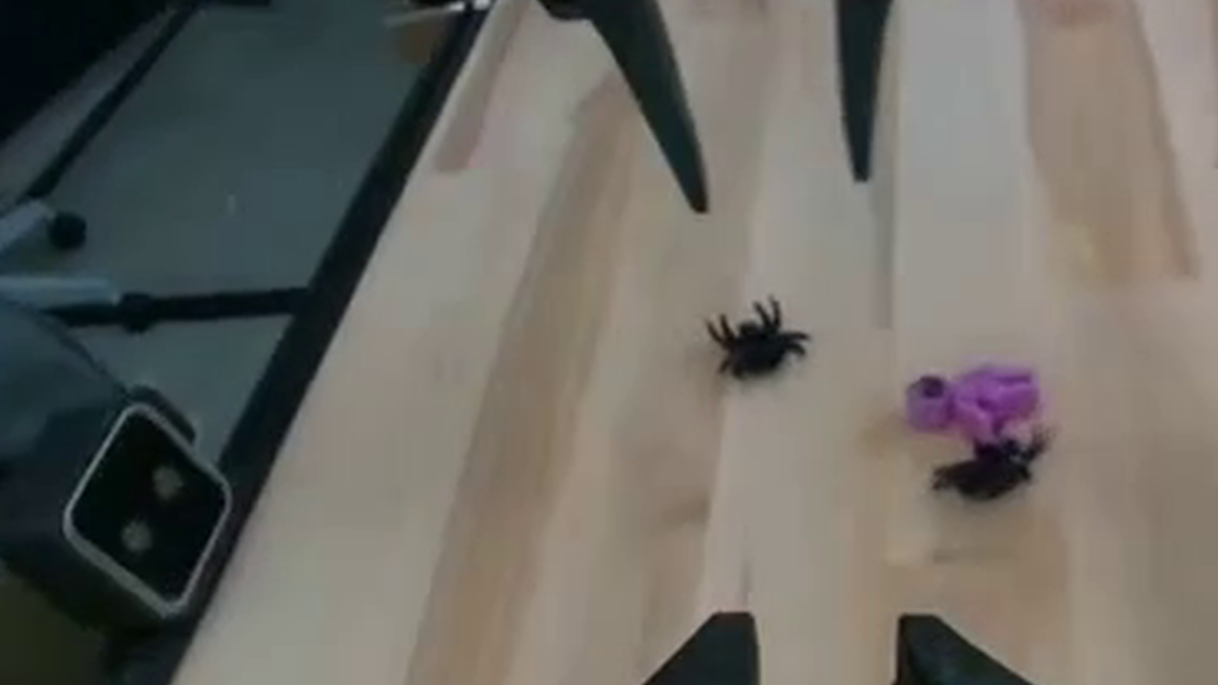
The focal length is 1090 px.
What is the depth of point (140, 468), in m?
0.27
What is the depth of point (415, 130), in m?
0.43
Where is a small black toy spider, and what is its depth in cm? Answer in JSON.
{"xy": [994, 471], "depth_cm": 26.9}
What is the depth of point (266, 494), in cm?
32.0
